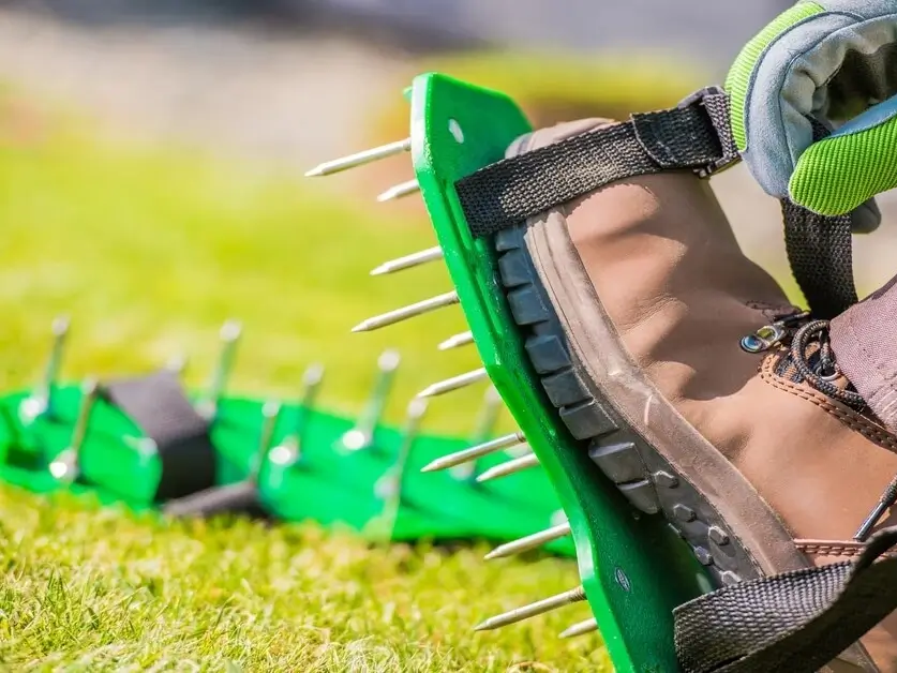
the boot sole depth (metres) = 0.771
point (696,475) depth (metres) = 0.757
the strap buckle depth (metres) = 0.829
point (207,512) depth (metres) = 1.029
point (529,252) depth (metres) = 0.797
